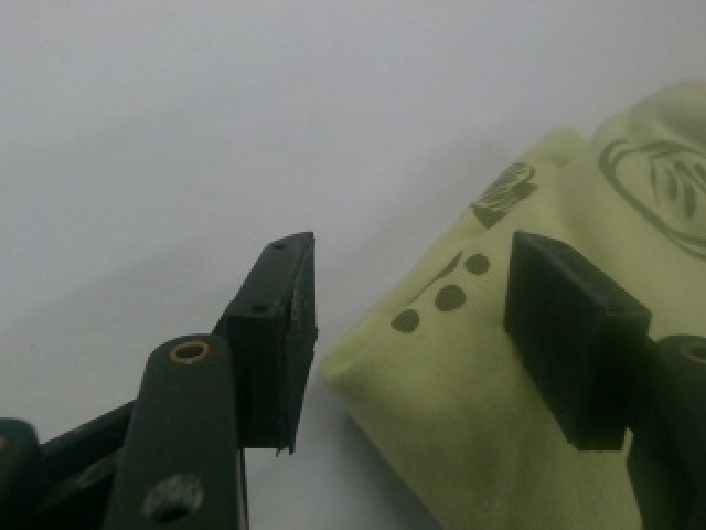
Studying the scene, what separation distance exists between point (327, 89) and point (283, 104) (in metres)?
0.019

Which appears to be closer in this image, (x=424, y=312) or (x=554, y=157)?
(x=424, y=312)

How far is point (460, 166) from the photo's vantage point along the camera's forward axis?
0.582 ft

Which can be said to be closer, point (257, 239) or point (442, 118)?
point (257, 239)

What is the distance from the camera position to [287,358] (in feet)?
0.266

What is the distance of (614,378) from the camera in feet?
0.249

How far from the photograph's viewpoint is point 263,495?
11.9 cm

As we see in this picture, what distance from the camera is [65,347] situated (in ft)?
0.413

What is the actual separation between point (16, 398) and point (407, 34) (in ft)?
0.625

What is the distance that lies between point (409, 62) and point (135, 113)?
108mm

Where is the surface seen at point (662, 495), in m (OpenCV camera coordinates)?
(0.042, 0.031, 0.064)

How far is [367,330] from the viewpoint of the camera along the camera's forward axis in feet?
0.408

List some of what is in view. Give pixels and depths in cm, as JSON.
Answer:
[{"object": "garment", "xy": [479, 383], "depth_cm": 11.0}]

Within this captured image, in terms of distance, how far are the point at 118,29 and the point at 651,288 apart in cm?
21.4

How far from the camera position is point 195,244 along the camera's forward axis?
145mm

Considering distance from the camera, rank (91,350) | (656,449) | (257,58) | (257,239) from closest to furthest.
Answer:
(656,449)
(91,350)
(257,239)
(257,58)

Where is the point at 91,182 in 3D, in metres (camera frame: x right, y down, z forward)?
(-0.080, -0.025, 0.147)

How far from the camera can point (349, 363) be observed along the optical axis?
11.3 cm
